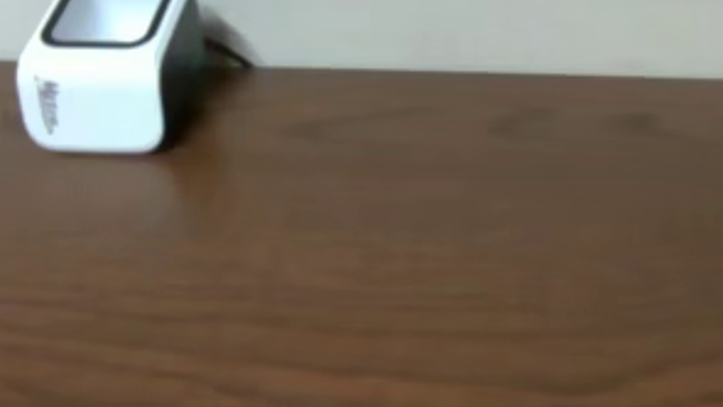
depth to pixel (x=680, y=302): 36.3cm
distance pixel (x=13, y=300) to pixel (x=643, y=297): 30.0cm
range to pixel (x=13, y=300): 40.3cm
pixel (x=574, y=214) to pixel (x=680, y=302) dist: 8.7cm
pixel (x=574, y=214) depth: 43.2cm
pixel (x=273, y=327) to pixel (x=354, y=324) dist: 3.7cm
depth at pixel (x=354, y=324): 36.9cm
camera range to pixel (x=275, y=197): 46.8cm
